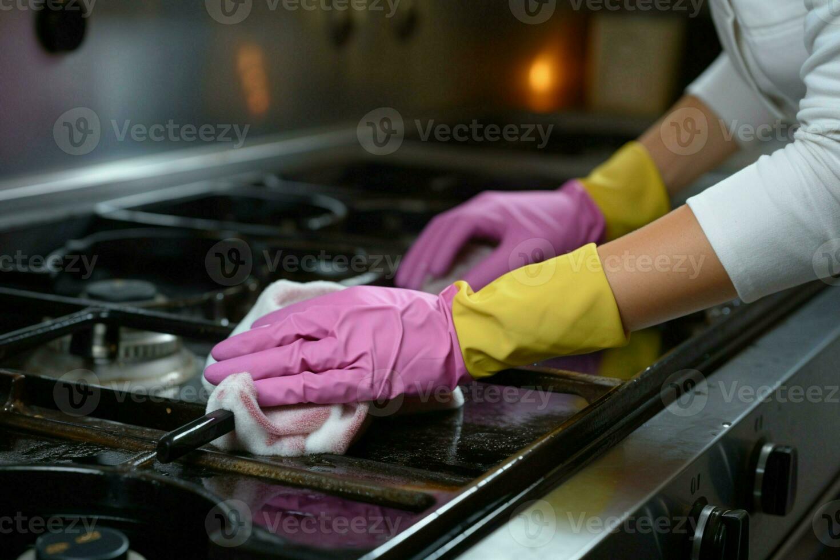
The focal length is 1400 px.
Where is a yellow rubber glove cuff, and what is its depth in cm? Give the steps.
Pixel: (538, 314)
Endpoints: (459, 336), (611, 294)
Size in pixels = √((611 - 459)² + (336 - 294)²) = 158 px
Real size ≈ 10.8 cm
Distance = focal length × real size / size in pixels = 1400 × 10.8 / 158 = 95.7 cm
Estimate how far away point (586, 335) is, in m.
0.960
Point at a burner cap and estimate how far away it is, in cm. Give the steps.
Pixel: (121, 291)
Endpoints: (84, 291), (156, 291)
Size in pixels = 156 - 84 = 72 px
Real size ≈ 5.8 cm
Distance = focal length × real size / size in pixels = 1400 × 5.8 / 72 = 112.8 cm
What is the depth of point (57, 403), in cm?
92.7
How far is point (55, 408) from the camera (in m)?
0.934
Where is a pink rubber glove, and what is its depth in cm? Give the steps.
Pixel: (348, 348)
Endpoints: (204, 371), (456, 336)
Size in pixels = √((456 - 204)² + (371 - 336)²) = 254 px
Real size ≈ 17.1 cm
Distance = focal length × real size / size in pixels = 1400 × 17.1 / 254 = 94.3 cm
